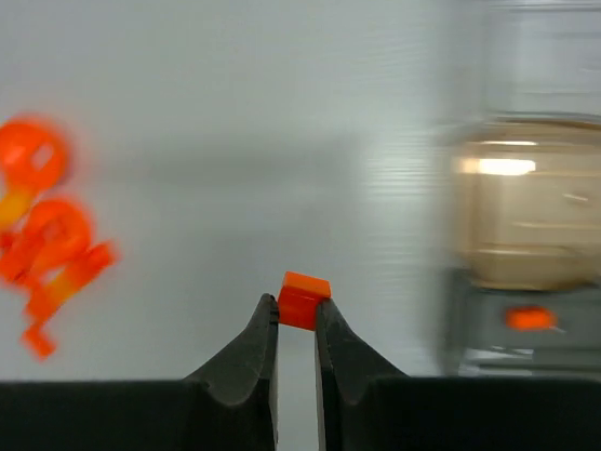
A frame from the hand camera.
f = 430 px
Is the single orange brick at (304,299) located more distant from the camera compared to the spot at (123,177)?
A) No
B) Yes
A
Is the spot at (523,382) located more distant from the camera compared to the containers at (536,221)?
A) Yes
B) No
B
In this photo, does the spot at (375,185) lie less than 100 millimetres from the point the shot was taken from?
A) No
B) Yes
A
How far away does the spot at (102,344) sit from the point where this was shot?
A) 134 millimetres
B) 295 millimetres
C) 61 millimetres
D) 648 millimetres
B
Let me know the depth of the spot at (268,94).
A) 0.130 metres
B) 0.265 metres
B
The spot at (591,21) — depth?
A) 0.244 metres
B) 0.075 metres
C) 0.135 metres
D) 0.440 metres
A
